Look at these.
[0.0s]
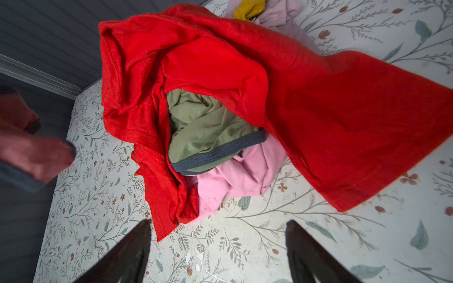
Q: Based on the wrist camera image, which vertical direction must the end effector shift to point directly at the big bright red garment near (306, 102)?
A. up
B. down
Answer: A
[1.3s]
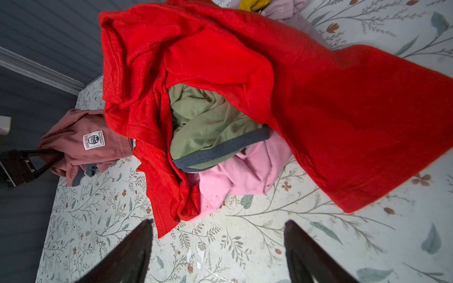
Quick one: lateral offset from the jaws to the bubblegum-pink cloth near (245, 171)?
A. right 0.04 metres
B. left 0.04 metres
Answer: A
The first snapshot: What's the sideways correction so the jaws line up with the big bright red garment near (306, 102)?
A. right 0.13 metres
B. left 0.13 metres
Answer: A
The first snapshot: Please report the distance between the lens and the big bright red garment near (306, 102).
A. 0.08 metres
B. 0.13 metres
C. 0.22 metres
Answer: C
